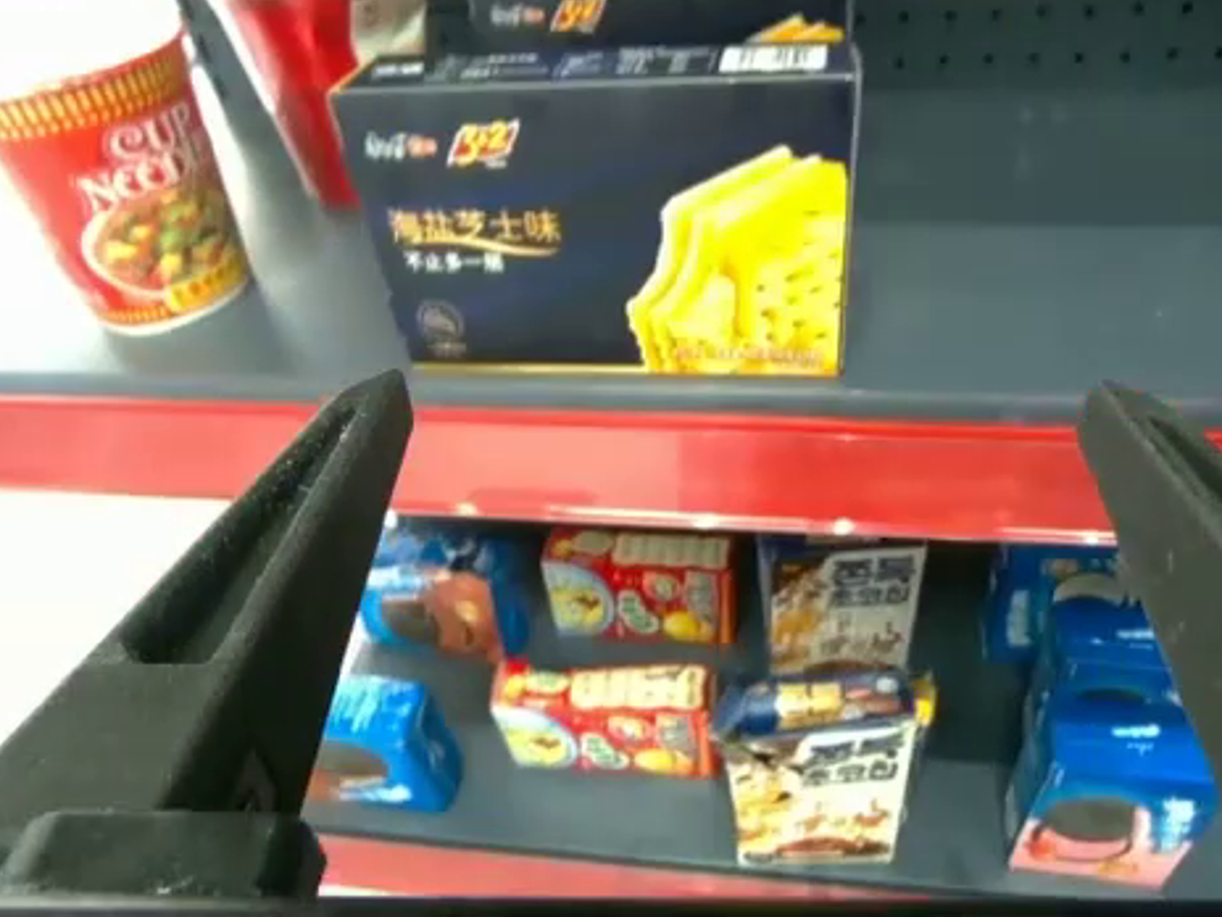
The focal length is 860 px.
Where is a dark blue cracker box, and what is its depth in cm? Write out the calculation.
Position in the image: (786, 11)
Edge pixels: (470, 9), (849, 9)
Size in the image = 849 - 470 = 379 px
Real size: about 15.9 cm
Distance = focal length * real size / size in the image = 860 * 15.9 / 379 = 36.1 cm
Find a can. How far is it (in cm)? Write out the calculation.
Position in the image: (101, 148)
Edge pixels: (66, 76), (150, 329)
Size in the image = sqrt((150 - 66)^2 + (329 - 76)^2) = 267 px
Real size: about 10.1 cm
Distance = focal length * real size / size in the image = 860 * 10.1 / 267 = 32.5 cm
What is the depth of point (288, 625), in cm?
8.7
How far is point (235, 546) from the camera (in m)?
0.090
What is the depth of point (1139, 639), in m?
0.541
